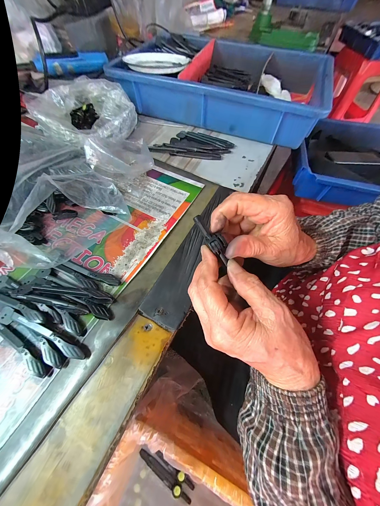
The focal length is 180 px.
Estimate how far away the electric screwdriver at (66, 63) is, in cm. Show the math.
Edges: (34, 66), (108, 61)
Physical span across the line of sight ≈ 17.9 cm
Span in pixels = √((108 - 34)² + (66 - 61)²) = 74 px
Distance = focal length · physical span / span in pixels = 180 · 17.9 / 74 = 43.5 cm
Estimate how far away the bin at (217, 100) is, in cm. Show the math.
Edges: (103, 71), (332, 103)
Physical span across the line of sight ≈ 53.3 cm
Span in pixels = √((332 - 103)² + (103 - 71)²) = 231 px
Distance = focal length · physical span / span in pixels = 180 · 53.3 / 231 = 41.5 cm
